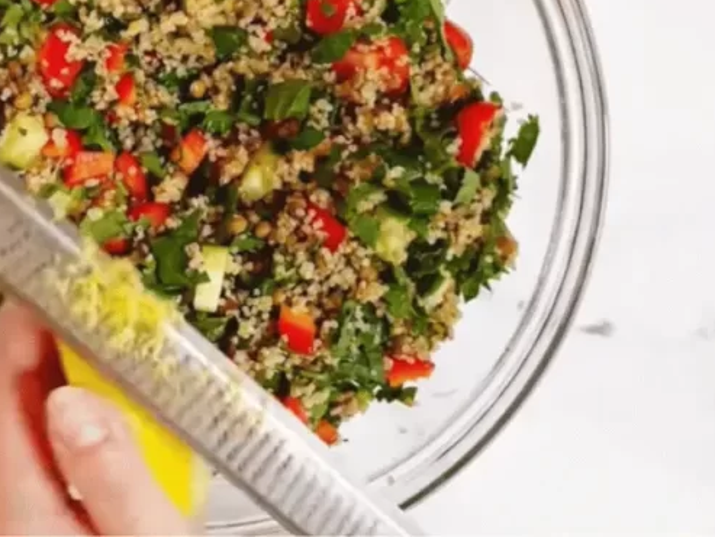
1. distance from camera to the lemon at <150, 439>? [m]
0.547 m.
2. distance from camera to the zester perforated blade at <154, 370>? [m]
0.545 m.
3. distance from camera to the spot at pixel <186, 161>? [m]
0.568 m.
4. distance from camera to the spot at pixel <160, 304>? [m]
0.555 m.
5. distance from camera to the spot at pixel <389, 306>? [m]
0.583 m.
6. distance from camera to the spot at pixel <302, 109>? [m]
0.568 m.
